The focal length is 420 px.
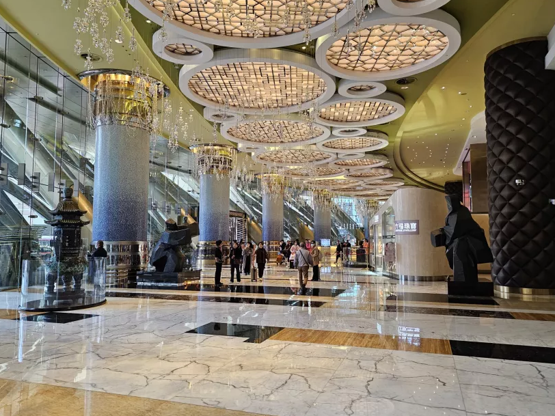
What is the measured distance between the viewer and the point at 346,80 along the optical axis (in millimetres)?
11161

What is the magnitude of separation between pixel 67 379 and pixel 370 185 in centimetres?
3015

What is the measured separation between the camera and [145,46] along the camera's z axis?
9.73 metres

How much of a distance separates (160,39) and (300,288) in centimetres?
614

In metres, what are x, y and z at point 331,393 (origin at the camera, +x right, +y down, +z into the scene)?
(0.39, 1.34, 2.99)

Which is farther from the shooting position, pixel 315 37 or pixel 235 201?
pixel 235 201

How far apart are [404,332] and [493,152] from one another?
6.01 meters

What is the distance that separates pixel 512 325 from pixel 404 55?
6646 mm

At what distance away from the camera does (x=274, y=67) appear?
1018 cm

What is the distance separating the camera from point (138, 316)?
631 cm

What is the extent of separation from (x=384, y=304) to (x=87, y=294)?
208 inches

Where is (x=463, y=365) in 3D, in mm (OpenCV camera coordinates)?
(1656, 1403, 3669)

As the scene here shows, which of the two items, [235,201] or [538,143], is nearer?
[538,143]

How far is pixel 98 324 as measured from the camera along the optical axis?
5730mm

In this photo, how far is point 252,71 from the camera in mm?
10366

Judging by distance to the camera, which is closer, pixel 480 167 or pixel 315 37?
pixel 315 37

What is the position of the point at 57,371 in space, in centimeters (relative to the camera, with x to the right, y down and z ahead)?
(-187, 139, 355)

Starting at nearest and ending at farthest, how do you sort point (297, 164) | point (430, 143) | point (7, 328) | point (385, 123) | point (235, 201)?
point (7, 328), point (385, 123), point (430, 143), point (297, 164), point (235, 201)

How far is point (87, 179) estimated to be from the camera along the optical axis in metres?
15.1

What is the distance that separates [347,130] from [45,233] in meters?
10.7

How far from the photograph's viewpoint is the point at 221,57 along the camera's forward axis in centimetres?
931

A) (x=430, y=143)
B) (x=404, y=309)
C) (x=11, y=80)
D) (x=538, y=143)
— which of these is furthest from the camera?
(x=430, y=143)

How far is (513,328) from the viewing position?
5321mm
